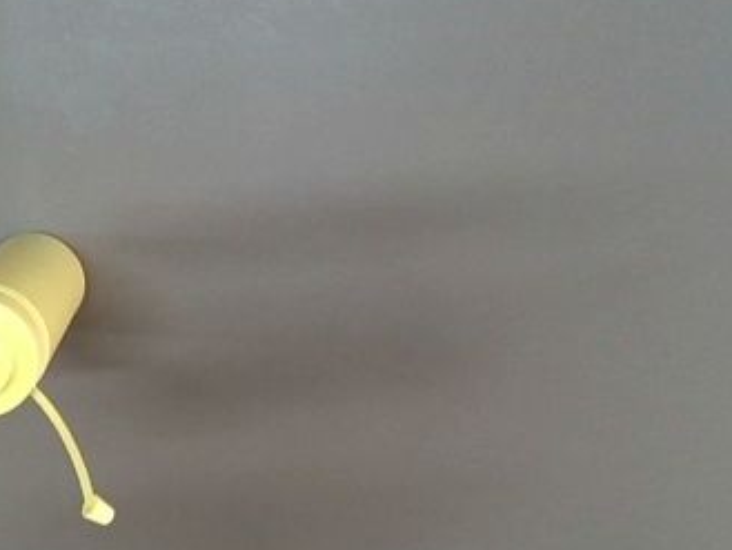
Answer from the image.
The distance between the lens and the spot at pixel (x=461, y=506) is 61.7 cm.
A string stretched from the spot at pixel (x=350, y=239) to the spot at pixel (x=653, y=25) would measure 22.3 cm.
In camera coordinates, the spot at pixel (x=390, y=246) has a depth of 56.5 cm.
